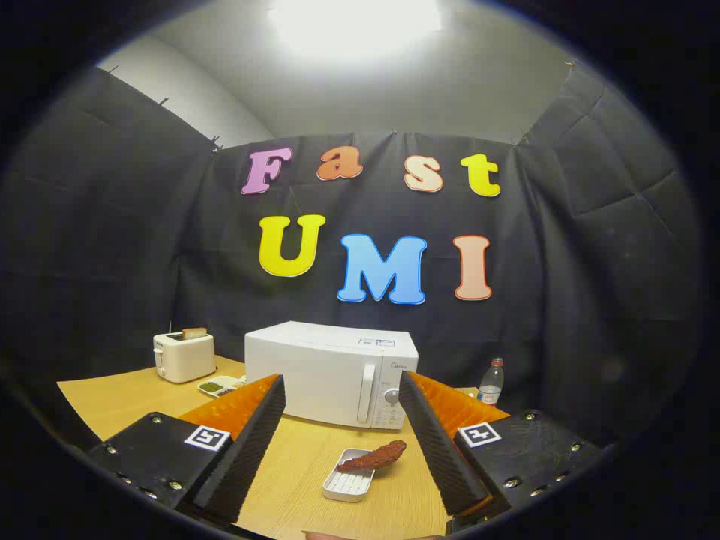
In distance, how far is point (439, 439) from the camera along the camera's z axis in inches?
2.76

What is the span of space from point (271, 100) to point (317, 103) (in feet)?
1.644

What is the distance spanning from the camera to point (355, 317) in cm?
91.6

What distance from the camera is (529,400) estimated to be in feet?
2.339

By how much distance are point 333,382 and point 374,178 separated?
0.957 meters

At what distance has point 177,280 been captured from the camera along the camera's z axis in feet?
3.300

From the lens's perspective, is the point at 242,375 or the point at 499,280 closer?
the point at 242,375

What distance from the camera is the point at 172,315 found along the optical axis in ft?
3.132

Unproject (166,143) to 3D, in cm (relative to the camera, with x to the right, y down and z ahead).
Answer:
(-101.8, -80.7, 83.0)

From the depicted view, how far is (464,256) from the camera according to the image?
0.928 meters

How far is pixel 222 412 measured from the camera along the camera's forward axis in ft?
0.262

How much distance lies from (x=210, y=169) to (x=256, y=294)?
955mm

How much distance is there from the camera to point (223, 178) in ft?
3.717

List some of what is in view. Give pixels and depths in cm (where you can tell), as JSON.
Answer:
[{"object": "closed microwave", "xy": [329, 371], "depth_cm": 48.0}, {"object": "bench", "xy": [307, 465]}, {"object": "small white tray", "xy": [348, 485]}]

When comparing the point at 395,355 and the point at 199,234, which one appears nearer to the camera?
the point at 395,355

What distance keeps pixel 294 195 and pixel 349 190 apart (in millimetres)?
260

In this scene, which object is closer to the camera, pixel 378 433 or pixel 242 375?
pixel 378 433

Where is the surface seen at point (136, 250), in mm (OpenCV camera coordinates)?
(-1020, -118, 781)
